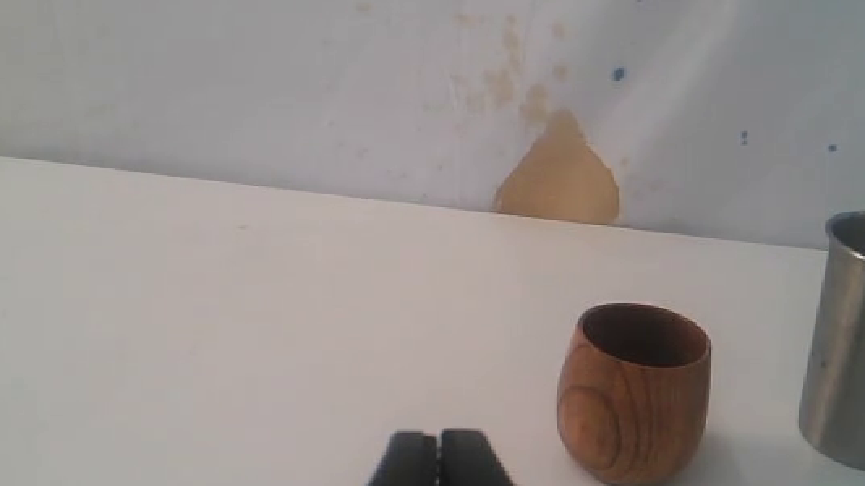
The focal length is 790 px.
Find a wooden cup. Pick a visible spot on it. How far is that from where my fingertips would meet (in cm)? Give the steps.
Where the fingertips would meet: pixel (434, 474), depth ≈ 12.0 cm
Wooden cup: pixel (637, 370), depth ≈ 30.4 cm
Ahead = object depth − fingertip depth = 30.4 − 12.0 = 18.4 cm
Right of the fingertips ≈ 8.0 cm
Down from the fingertips ≈ 0.9 cm
Total distance = √(ahead² + right² + down²) = √(18.4² + 8.0² + 0.9²) = 20.1 cm
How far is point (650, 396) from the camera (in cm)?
30.6
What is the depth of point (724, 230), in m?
0.603
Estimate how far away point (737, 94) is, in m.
0.554
